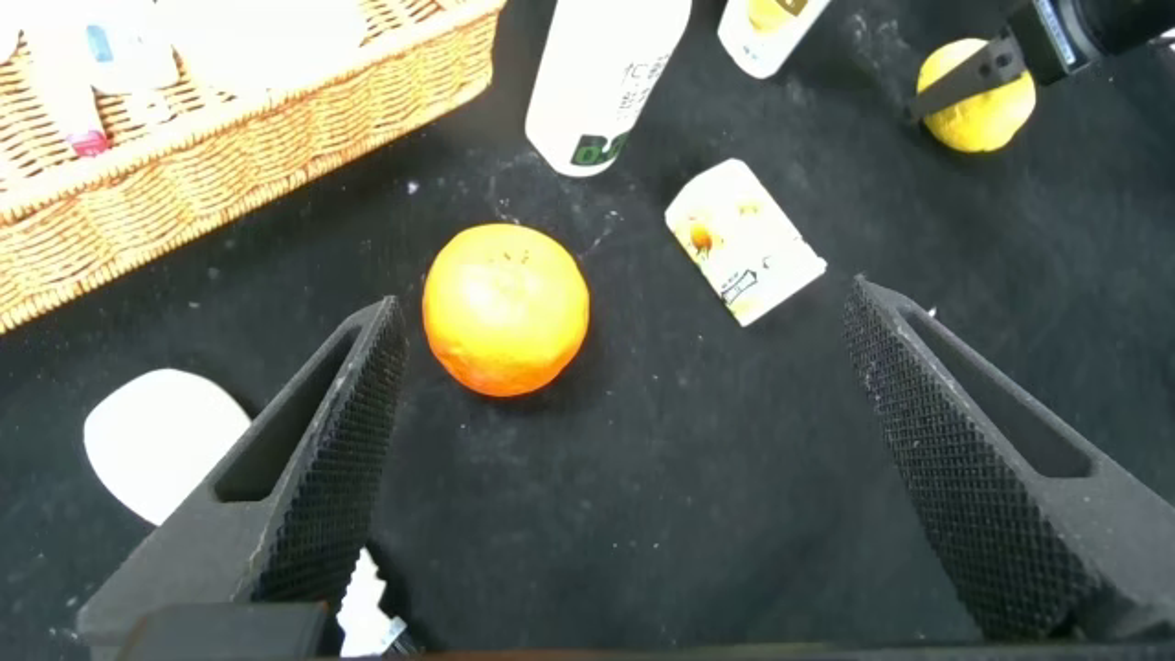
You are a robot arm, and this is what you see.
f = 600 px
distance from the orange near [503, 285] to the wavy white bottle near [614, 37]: 12.1 cm
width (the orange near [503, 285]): 6.7 cm
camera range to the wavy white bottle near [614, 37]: 25.7 cm
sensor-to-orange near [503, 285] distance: 23.2 cm
